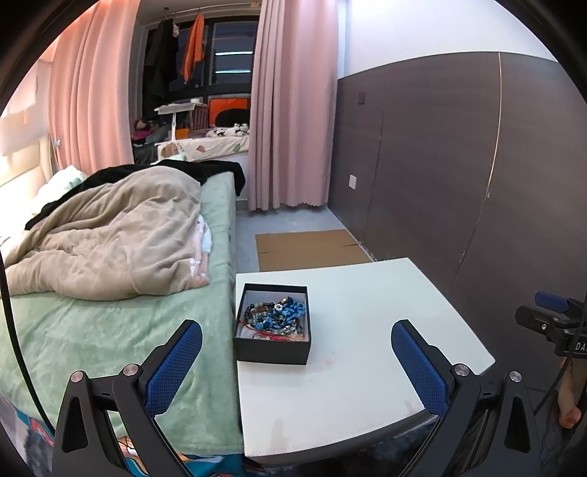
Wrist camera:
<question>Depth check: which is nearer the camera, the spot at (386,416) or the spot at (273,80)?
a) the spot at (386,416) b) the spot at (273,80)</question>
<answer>a</answer>
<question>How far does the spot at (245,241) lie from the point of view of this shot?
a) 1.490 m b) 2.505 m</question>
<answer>a</answer>
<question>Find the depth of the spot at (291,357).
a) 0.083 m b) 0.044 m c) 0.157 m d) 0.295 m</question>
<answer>d</answer>
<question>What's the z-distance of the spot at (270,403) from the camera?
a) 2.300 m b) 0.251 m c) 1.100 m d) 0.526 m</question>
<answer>b</answer>
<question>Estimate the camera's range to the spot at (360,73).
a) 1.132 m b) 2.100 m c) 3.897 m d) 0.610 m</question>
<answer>a</answer>
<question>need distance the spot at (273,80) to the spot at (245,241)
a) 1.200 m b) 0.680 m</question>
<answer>a</answer>
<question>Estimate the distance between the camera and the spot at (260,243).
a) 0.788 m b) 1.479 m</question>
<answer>b</answer>
